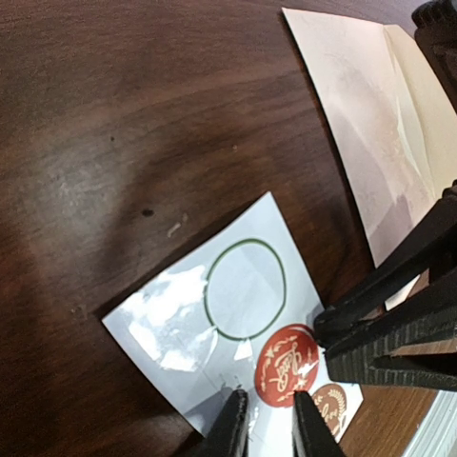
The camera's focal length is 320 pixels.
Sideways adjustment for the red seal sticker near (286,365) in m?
0.006 meters to the right

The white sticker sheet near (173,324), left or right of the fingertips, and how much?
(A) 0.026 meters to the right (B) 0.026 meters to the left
B

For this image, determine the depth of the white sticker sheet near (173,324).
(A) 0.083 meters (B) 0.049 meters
A

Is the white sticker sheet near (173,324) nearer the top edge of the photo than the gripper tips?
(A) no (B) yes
B

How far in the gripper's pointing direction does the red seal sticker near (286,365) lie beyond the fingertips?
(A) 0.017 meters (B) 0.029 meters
A

